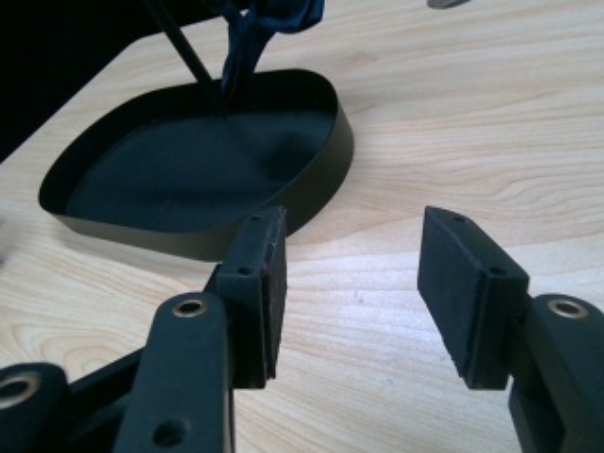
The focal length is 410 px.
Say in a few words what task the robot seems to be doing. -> Possibly reaching toward a tabletop, gripper open
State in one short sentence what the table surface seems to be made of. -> It seems to be made of light wood or a wood-look laminate.
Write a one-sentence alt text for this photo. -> An open black gripper hovers over a light wood-grain table with a dark, shallow, rounded tray on it.
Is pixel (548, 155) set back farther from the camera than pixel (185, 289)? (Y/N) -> N.
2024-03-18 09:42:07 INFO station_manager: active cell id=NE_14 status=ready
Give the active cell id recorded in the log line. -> NE_14
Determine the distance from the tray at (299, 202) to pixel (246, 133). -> Somewhere around 12.7 centimeters.
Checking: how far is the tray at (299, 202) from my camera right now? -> 22.9 centimeters or so.
